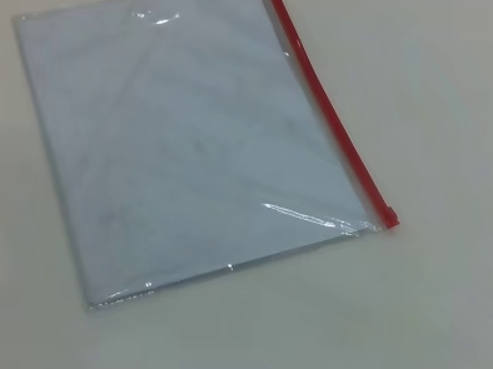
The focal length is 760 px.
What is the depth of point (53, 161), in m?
0.60
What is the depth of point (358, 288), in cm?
54.0
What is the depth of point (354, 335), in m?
0.52
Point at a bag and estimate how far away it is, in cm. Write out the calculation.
Position in the image: (192, 136)
Edges: (50, 163), (323, 89)
Apparent size = √((323 - 50)² + (163 - 89)²) = 283 px
Real size ≈ 23.1 cm
Depth = focal length × real size / apparent size = 760 × 23.1 / 283 = 62.0 cm
